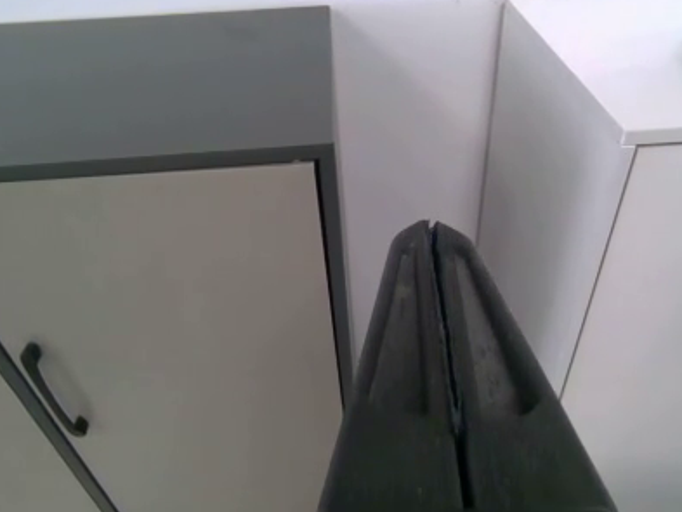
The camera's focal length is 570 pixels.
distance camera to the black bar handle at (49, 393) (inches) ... 18.8
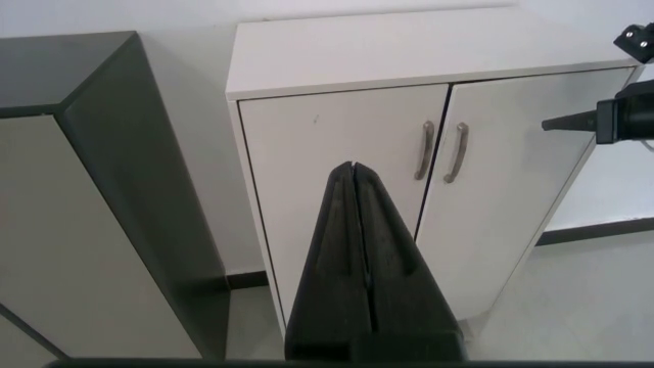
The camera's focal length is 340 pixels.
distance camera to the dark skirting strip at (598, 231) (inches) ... 49.5
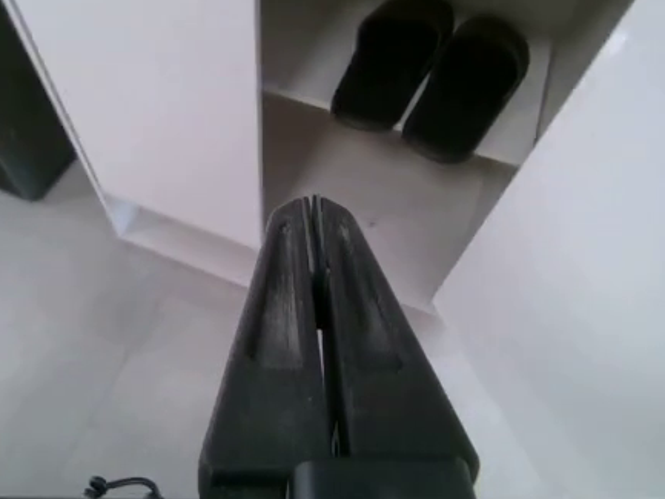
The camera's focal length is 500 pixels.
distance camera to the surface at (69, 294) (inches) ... 32.2
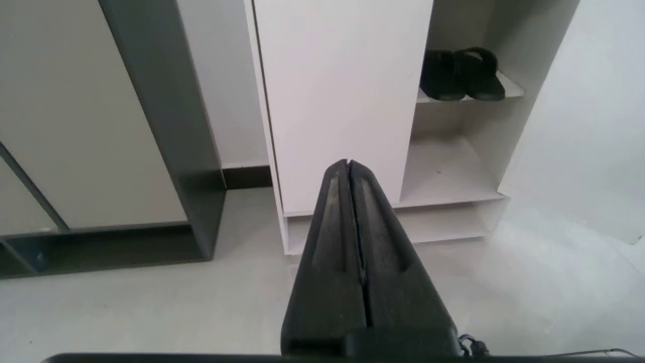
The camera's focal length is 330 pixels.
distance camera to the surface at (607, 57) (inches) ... 19.7
